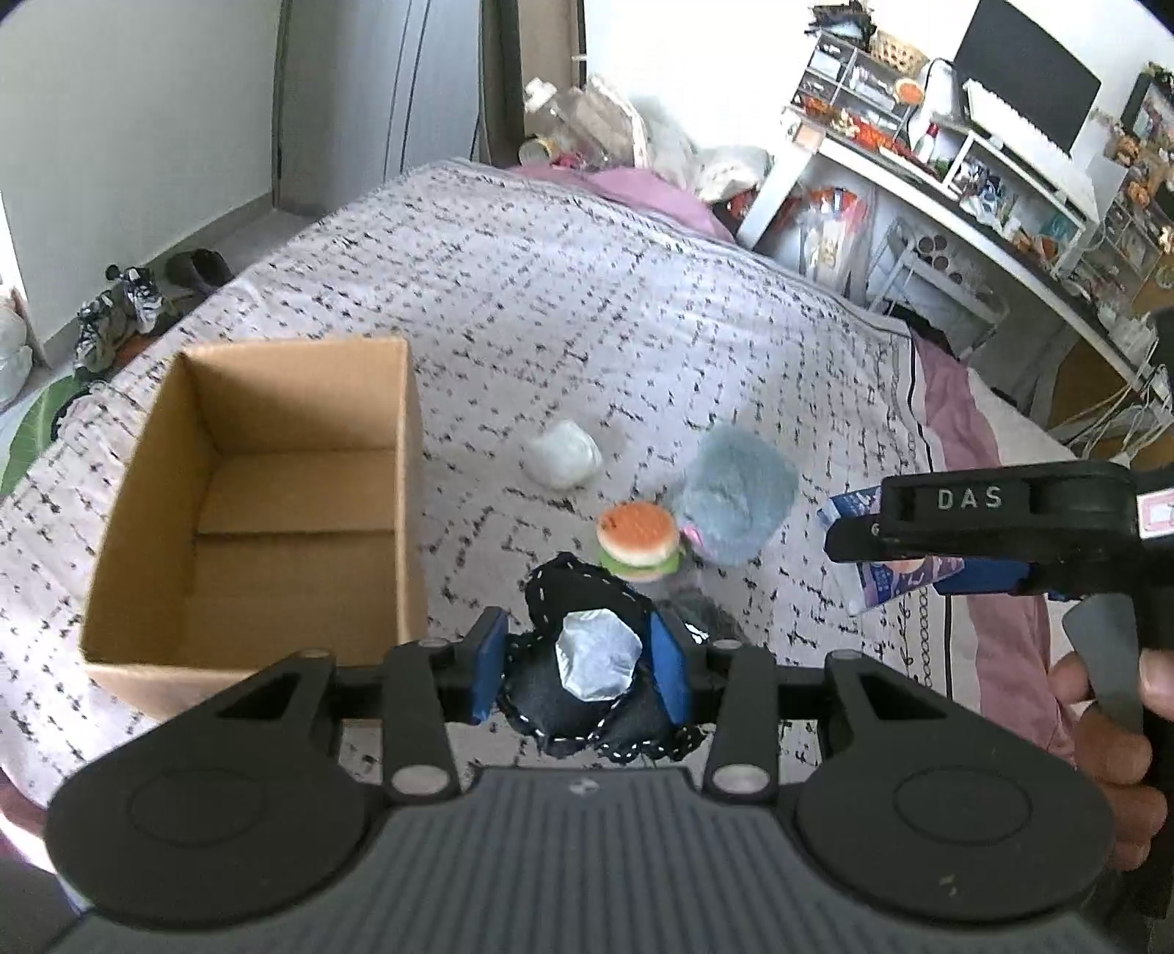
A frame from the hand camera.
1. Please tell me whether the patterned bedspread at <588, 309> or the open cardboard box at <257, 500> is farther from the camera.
The patterned bedspread
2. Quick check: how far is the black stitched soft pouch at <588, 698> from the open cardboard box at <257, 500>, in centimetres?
27.2 cm
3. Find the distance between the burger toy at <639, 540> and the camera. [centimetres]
30.9 cm
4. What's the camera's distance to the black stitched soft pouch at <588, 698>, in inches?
5.2 in
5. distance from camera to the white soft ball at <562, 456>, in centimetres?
35.3 cm
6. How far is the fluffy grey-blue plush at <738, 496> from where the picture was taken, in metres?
0.304 m
